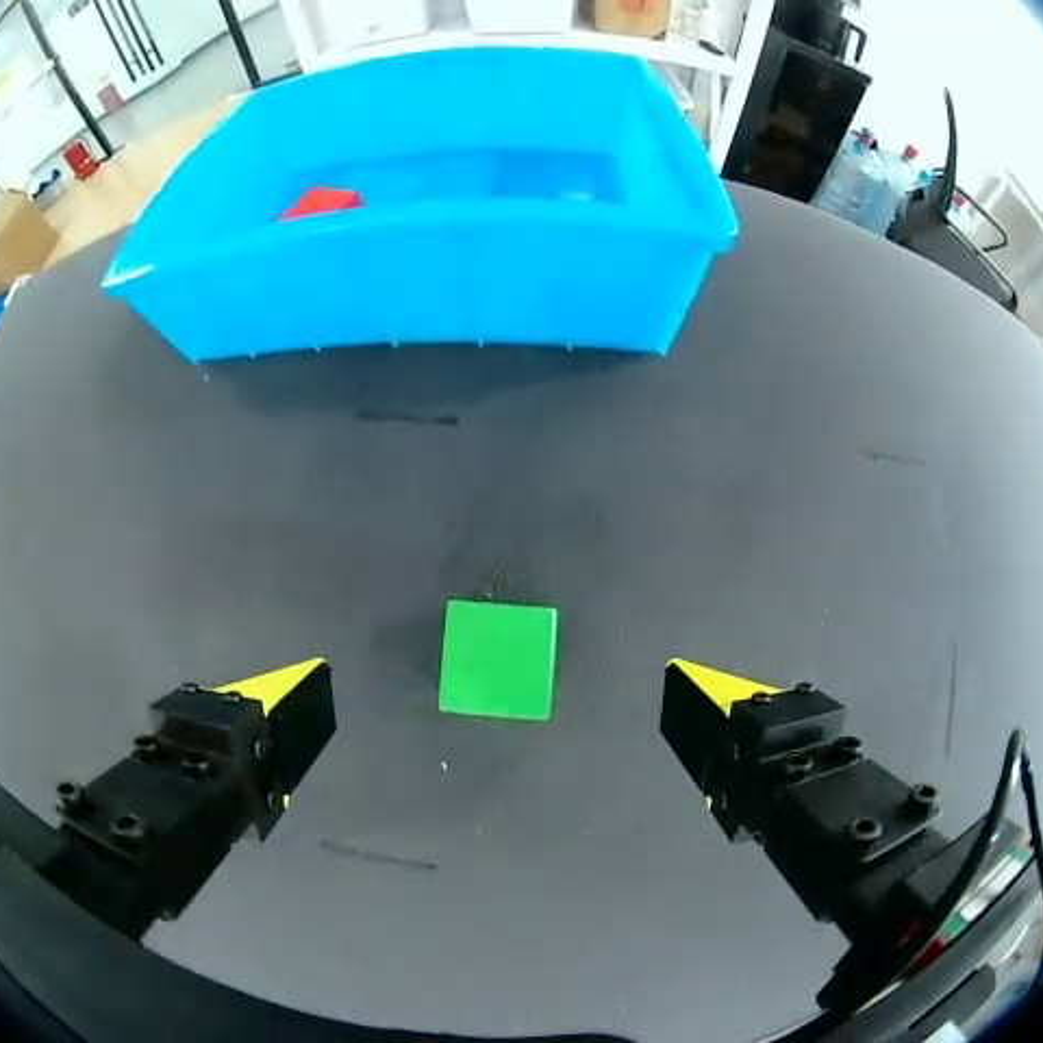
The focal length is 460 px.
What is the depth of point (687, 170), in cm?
10.8
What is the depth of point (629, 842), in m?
0.12
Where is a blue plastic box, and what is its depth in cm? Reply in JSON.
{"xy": [422, 307], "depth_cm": 14.6}
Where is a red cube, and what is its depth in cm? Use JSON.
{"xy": [320, 205], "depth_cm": 15.5}
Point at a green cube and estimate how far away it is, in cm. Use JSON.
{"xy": [500, 657], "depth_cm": 11.2}
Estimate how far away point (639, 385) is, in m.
0.16
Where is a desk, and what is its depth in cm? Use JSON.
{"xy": [824, 524], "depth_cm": 14.6}
